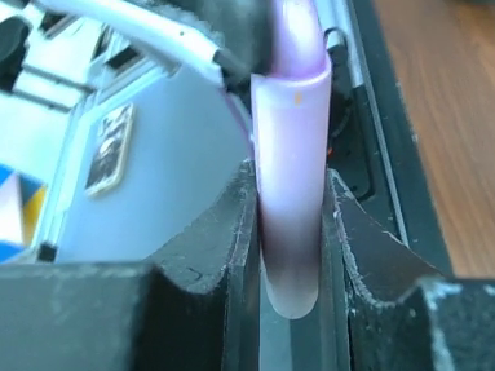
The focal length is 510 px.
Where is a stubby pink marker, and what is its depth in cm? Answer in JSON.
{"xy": [291, 98], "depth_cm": 9.2}
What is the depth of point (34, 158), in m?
2.44
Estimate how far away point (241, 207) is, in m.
0.11
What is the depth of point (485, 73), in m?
0.45
